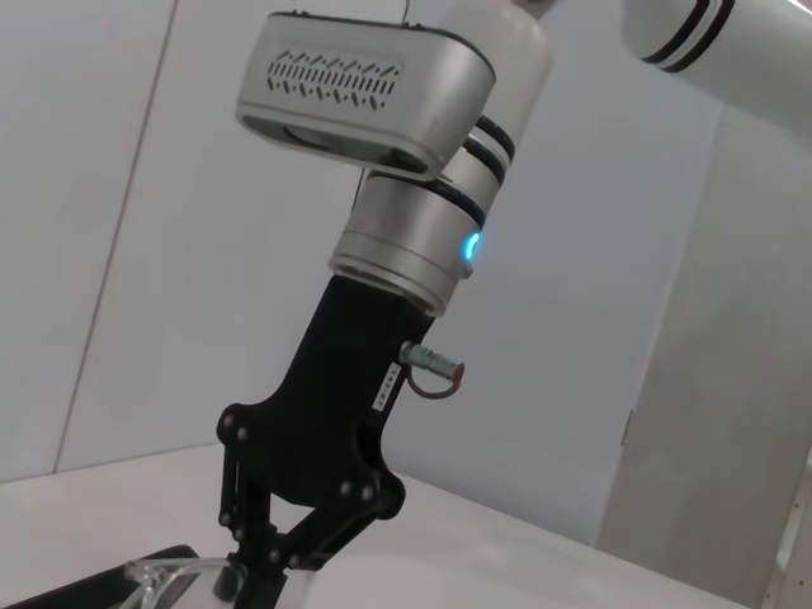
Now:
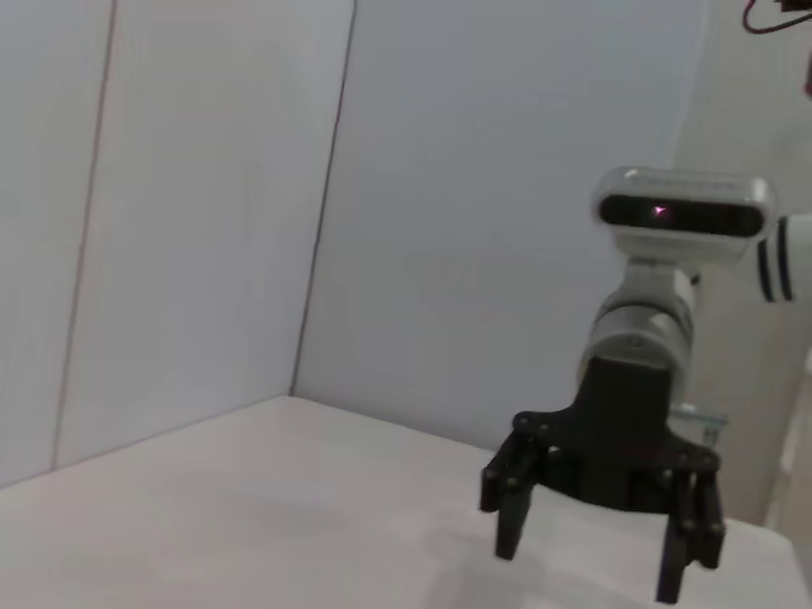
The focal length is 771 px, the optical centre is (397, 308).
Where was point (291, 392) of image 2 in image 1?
hidden
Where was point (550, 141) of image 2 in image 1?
[569, 206]
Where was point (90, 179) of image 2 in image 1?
[128, 193]
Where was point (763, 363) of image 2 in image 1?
[765, 454]
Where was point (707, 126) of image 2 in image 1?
[723, 214]
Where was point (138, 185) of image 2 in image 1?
[172, 205]
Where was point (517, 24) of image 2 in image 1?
[546, 94]
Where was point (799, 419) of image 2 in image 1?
[798, 515]
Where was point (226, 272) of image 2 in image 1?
[244, 300]
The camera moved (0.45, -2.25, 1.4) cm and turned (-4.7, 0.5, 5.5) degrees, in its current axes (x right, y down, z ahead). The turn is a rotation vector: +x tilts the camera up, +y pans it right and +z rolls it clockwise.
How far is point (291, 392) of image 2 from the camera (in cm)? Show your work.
Same point in image 1: hidden, so can't triangulate
Depth ≈ 100.8 cm
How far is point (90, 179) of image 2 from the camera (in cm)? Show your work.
Same point in image 1: (128, 193)
Lens distortion: small
Corrected for the turn = (128, 193) rotated by (4.7, -0.5, -5.5) degrees = (103, 154)
Disparity in y = 154 − 179 = -25 px
Pixels from centre = 154 − 308 = -154 px
Depth = (focal length × move down − pixels from centre × move ahead) ÷ disparity = (771 × (-2.25) − (-154) × 1.4) ÷ (-25) = (-1734.75 − (-215.6)) ÷ (-25) = -1519.15 ÷ (-25) = 60.8 cm
